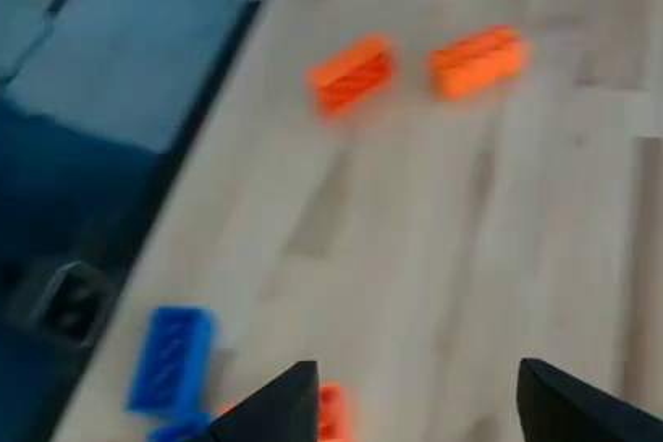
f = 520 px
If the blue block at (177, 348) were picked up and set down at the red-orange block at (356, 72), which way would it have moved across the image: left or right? right
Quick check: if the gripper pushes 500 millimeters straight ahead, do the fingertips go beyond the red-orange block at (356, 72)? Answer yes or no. yes
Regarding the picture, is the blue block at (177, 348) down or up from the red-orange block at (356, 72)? down
